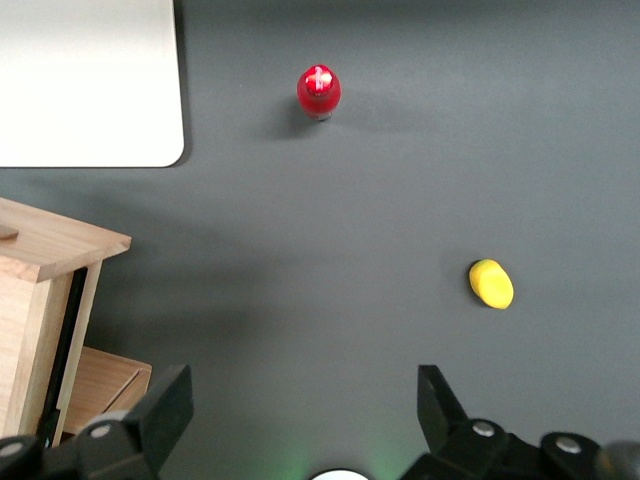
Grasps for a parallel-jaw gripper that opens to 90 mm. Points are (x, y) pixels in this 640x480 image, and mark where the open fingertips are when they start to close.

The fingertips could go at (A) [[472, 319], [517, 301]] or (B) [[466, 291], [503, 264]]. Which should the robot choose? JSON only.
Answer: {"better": "B", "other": "slips"}

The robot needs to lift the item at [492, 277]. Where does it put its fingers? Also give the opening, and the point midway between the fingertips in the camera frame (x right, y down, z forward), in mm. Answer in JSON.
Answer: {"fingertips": [[463, 291], [510, 274]], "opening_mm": 78, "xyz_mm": [258, 67, 610]}

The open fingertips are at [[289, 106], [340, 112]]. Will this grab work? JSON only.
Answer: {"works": false, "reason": "slips"}

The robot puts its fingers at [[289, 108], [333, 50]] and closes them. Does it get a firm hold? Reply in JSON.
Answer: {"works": true}

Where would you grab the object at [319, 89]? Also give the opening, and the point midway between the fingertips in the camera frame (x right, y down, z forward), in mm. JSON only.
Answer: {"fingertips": [[291, 88], [342, 93]], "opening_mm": 54, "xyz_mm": [-8, -157, 403]}

